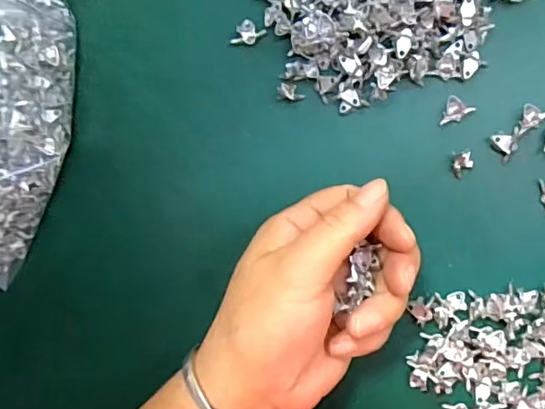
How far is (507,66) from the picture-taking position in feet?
0.856

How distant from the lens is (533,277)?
0.848 feet

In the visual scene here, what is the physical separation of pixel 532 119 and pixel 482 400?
5.57 inches

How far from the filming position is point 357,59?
0.869 feet

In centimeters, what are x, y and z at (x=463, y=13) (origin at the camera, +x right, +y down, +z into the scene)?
(9.0, -9.0, 25.2)

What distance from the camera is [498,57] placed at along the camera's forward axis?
0.261 m

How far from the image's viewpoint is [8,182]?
295 millimetres

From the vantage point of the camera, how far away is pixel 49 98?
0.295 metres

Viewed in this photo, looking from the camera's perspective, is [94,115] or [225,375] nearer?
[225,375]

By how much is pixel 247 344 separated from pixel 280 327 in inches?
0.60

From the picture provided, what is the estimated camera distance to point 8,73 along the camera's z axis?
0.282 metres

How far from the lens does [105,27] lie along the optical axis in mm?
310

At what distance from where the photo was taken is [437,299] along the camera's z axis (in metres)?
0.266

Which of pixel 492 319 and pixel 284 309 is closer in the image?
pixel 284 309

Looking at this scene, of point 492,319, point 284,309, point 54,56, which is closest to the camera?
point 284,309

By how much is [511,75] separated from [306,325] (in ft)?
0.522

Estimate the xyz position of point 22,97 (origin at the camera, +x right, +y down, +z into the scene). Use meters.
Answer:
(-0.123, -0.053, 0.286)

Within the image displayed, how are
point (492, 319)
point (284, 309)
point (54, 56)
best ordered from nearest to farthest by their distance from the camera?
point (284, 309) < point (492, 319) < point (54, 56)

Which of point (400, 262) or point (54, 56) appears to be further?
point (54, 56)

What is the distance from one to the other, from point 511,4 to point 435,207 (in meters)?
0.107

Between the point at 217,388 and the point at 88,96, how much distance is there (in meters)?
0.179

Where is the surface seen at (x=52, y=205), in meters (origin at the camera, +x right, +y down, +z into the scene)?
(-0.121, 0.001, 0.317)

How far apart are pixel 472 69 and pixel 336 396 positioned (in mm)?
180
